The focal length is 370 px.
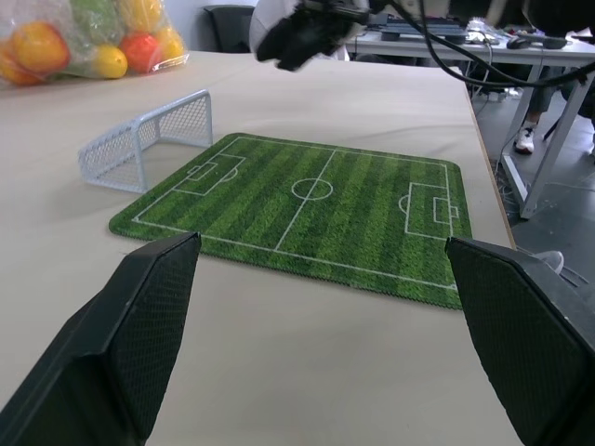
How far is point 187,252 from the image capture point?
0.092 m

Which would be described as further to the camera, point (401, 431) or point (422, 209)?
point (422, 209)

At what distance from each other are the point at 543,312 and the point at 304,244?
0.564 feet

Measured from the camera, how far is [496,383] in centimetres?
7.7

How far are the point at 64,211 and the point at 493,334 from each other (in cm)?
28.3

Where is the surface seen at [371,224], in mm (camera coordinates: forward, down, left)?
(250, 0, -51)

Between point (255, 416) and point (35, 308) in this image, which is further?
point (35, 308)

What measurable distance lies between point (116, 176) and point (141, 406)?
0.283m

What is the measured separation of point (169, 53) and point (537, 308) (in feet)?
2.603

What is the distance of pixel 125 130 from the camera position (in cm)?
26.0

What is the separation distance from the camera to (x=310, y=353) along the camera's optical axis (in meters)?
0.163

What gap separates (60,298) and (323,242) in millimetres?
149

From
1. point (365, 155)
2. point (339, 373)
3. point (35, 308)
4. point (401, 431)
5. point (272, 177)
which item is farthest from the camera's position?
point (365, 155)

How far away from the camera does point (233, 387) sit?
0.149 metres

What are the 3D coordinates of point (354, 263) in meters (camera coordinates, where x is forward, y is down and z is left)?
(0.214, 0.023, -0.034)

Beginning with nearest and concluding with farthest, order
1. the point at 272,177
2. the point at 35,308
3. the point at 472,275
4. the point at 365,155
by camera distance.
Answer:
1. the point at 472,275
2. the point at 35,308
3. the point at 272,177
4. the point at 365,155

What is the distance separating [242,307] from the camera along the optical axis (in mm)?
187

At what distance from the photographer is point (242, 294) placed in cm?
19.5

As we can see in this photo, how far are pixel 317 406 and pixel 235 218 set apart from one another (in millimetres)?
144

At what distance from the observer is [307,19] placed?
322mm

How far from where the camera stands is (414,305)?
18.9cm

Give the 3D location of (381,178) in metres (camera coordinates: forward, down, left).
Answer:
(0.313, -0.039, -0.073)

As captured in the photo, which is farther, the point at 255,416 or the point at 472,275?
the point at 255,416
